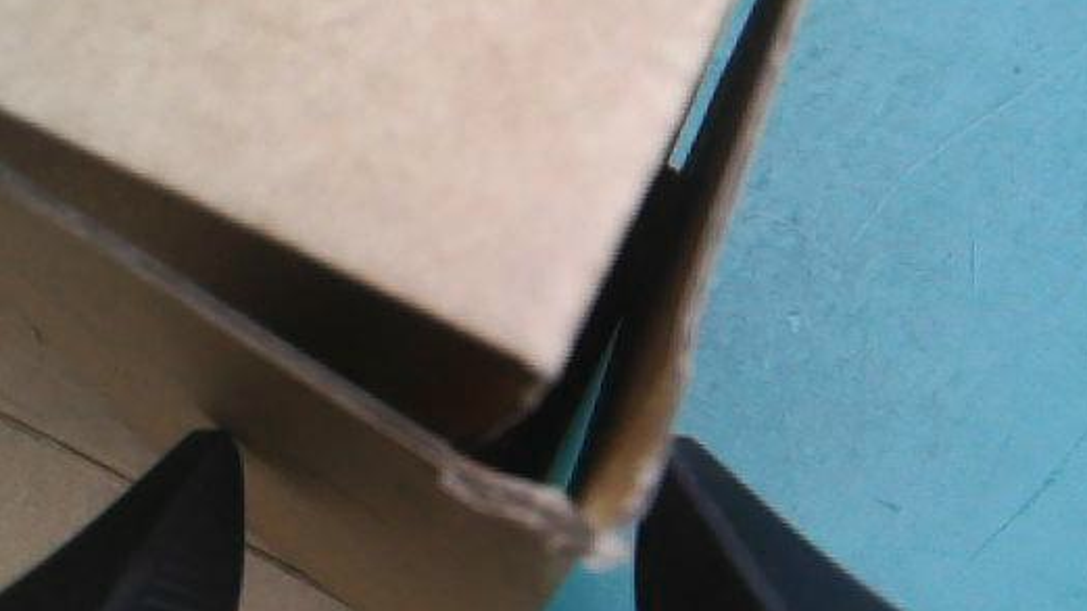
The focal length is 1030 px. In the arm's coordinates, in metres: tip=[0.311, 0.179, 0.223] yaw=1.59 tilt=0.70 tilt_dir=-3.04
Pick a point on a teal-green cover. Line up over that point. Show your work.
Teal-green cover: at (933, 201)
Spot straight below the gripper: (468, 549)
Error right in the picture ≈ 0.119 m
Error up in the picture ≈ 0.087 m
Picture right, in the arm's axes = (cos(yaw), sin(yaw)) = (cos(1.59), sin(1.59)) = (-0.019, 1.000)
Picture up, in the arm's axes = (-sin(yaw), cos(yaw)) = (-1.000, -0.019)
Move = error right × picture right + error up × picture up = 0.119 × (-0.019, 1.000) + 0.087 × (-1.000, -0.019) = (-0.089, 0.117) m
Target = tip + move = (0.311, 0.179) + (-0.089, 0.117) = (0.222, 0.296) m
Length of the move = √((-0.089)² + 0.117²) = 0.147 m
Lined up before moving (within 0.02 m)? 0.147 ≥ 0.02, so no
